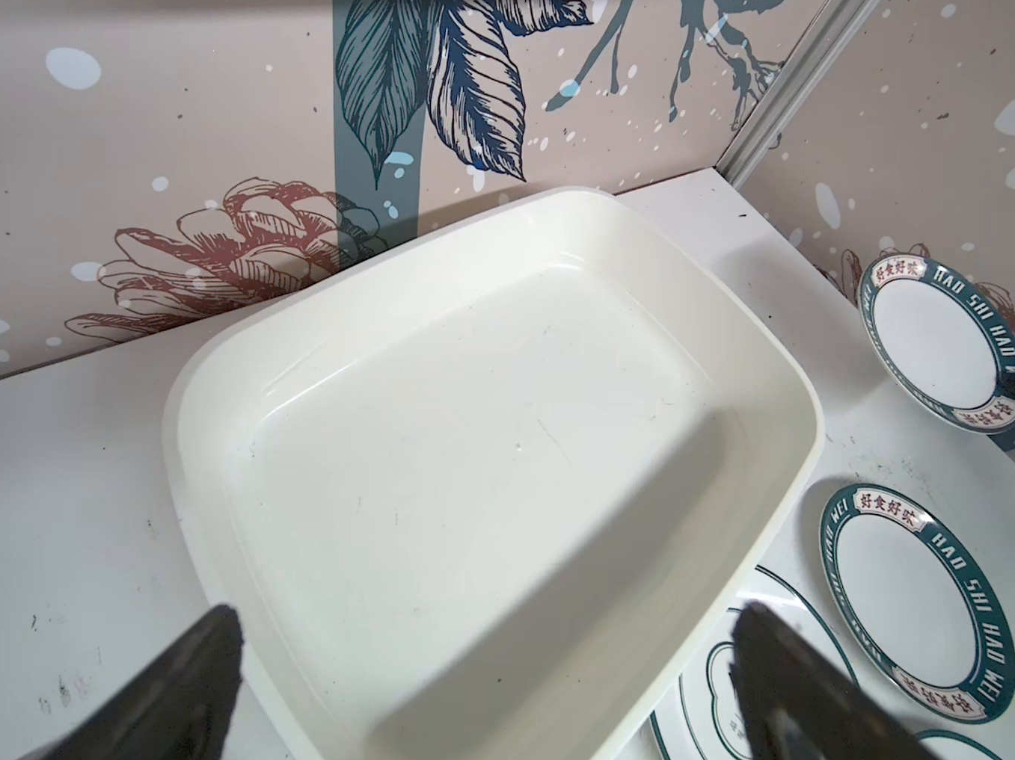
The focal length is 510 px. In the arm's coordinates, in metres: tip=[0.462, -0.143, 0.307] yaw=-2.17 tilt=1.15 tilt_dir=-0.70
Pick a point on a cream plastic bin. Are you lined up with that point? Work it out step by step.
Cream plastic bin: pixel (491, 453)
Spot straight below the gripper: (379, 726)
Error right in the image ≈ 0.072 m
Error up in the image ≈ 0.175 m
Image right, in the arm's axes = (cos(yaw), sin(yaw)) = (cos(-2.17), sin(-2.17)) = (-0.564, -0.826)
Image up, in the arm's axes = (-sin(yaw), cos(yaw)) = (0.826, -0.564)
Move = error right · image right + error up · image up = 0.072 · (-0.564, -0.826) + 0.175 · (0.826, -0.564) = (0.104, -0.158) m
Goal = tip + move = (0.462, -0.143) + (0.104, -0.158) = (0.566, -0.301) m
Distance to move = √(0.104² + (-0.158)²) = 0.189 m
Lined up (within 0.02 m)? 0.189 ≥ 0.02, so no
